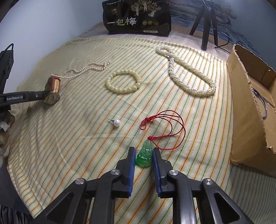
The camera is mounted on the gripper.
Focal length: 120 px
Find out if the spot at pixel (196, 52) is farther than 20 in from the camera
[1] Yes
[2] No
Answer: 2
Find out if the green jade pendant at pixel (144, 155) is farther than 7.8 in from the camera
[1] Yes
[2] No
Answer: 2
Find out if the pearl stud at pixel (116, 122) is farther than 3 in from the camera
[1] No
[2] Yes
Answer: 2
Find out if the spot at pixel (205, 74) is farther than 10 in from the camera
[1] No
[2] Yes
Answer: 1
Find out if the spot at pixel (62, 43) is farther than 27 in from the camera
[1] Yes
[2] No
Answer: 2
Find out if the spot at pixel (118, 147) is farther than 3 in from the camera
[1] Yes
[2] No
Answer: 1
